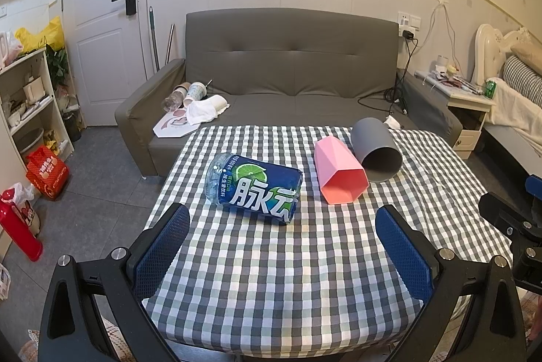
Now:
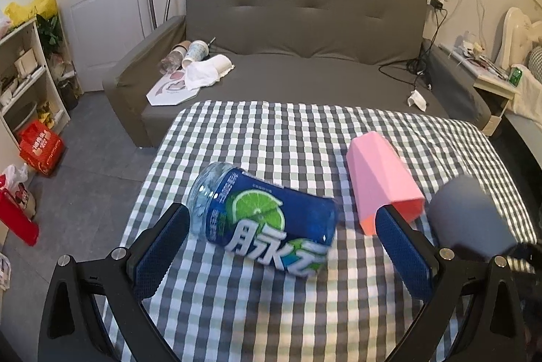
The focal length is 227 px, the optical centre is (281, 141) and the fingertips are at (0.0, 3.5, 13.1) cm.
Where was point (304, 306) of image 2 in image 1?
[285, 247]
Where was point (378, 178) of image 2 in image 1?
[330, 160]
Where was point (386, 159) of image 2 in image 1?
[337, 149]
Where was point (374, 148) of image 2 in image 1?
[330, 144]
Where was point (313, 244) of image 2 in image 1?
[284, 190]
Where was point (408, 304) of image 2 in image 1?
[367, 250]
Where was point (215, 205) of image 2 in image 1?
[224, 174]
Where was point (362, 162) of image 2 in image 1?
[322, 154]
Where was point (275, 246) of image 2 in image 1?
[262, 194]
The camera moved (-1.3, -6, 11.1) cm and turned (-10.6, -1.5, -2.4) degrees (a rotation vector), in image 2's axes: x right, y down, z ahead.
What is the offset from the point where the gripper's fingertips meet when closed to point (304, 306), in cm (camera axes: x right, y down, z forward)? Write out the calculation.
Match in image 1: (285, 247)
Lens distortion: too large to triangulate
Estimated depth ≈ 15.1 cm
Right of the camera ≈ 1.9 cm
Down from the camera ≈ 13.7 cm
Offset = (right, down, depth) - fingertips = (1.9, 13.7, 15.1) - (0.0, 3.5, 13.1) = (1.9, 10.2, 2.0) cm
Between the fingers? no
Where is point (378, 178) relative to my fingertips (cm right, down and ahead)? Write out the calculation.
Match in image 1: (330, 160)
Lens distortion: small
With the camera's turn undone = (330, 160) rotated by (10.6, 1.5, 2.4) degrees = (336, 120)
Parallax in y = 120 - 178 = -58 px
Pixels from centre = 120 - 141 = -21 px
Depth = (focal length · move down - pixels from centre · move ahead) / parallax = (227 · (-6) - (-21) · 11.1) / (-58) = (-1362 - (-233.1)) / (-58) = -1128.9 / (-58) = 19.5 cm
Right of the camera ≈ 9.0 cm
Down from the camera ≈ 3.4 cm
Offset = (right, down, depth) - fingertips = (9.0, 3.4, 19.5) - (0.0, 3.5, 13.1) = (9.0, -0.1, 6.4) cm
Between the fingers? no
